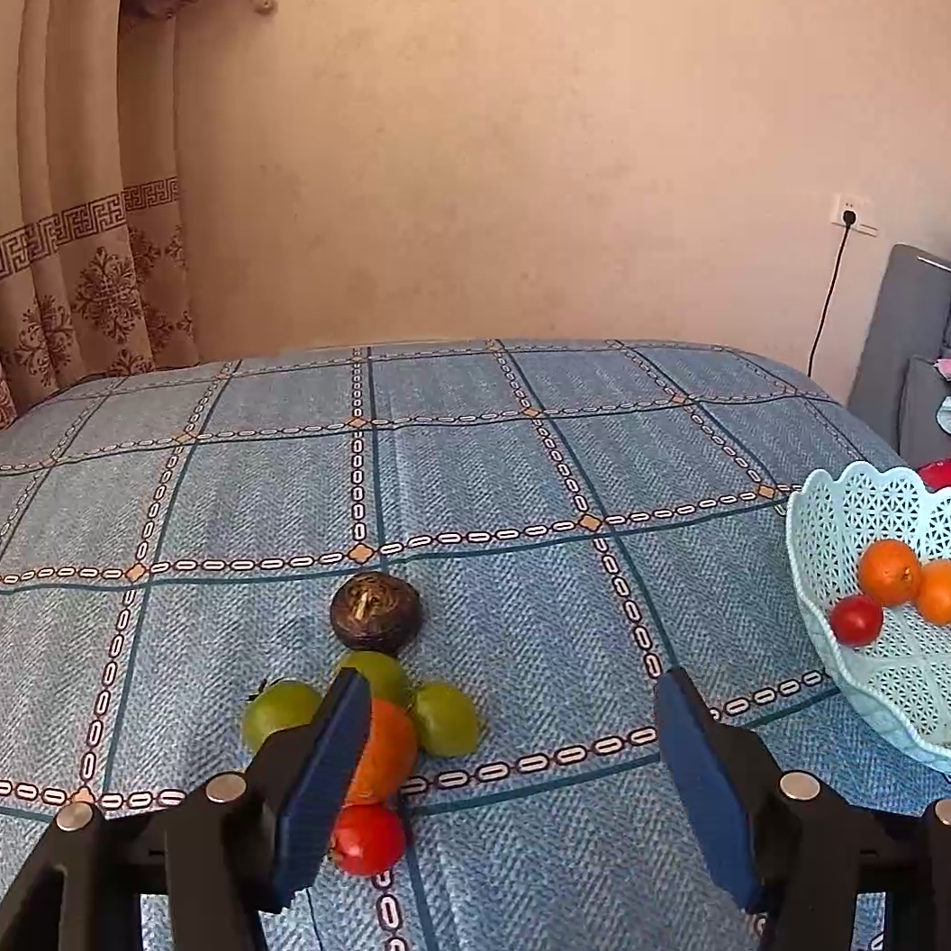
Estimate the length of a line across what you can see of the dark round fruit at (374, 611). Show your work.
Real span: about 4.1 cm
Edges: (330, 604), (422, 619)
Span in the image = sqrt((422 - 330)^2 + (619 - 604)^2) = 93 px
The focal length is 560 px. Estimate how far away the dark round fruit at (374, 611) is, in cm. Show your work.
Distance from the camera = focal length * real span / span in the image = 560 * 4.1 / 93 = 24.7 cm
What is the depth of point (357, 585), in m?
0.235
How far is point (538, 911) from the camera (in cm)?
15.9
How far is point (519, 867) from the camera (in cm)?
17.0
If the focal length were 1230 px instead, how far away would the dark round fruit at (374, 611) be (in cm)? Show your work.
Distance from the camera = focal length * real span / span in the image = 1230 * 4.1 / 93 = 54.2 cm
